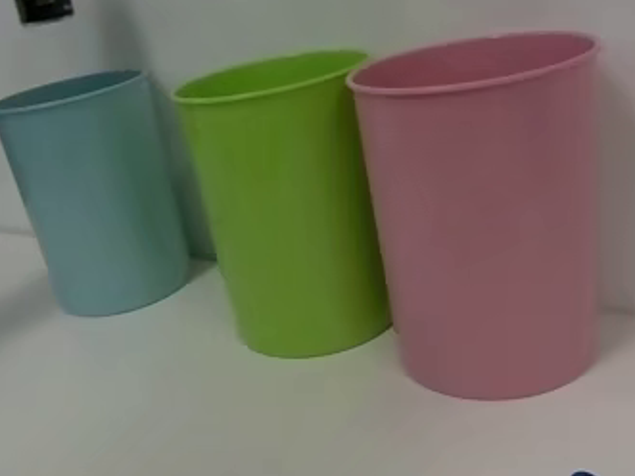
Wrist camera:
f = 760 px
**Question:** Does a 20 cm opening suffice to grasp the light blue bin at pixel 93,175 across its width? Reply YES or NO.
**Answer:** YES

**Question:** Does a 30 cm opening suffice to grasp the pink bin at pixel 484,183 across its width? Reply YES or NO.
**Answer:** YES

**Question:** Length of the pink bin at pixel 484,183 (cm)? Digits only.
**Answer:** 24.9

**Question:** Not the pixel distance, the real one: how far is the lime green bin at pixel 282,179 from the pink bin at pixel 484,183 (cm)? Digits only.
**Answer:** 14.8

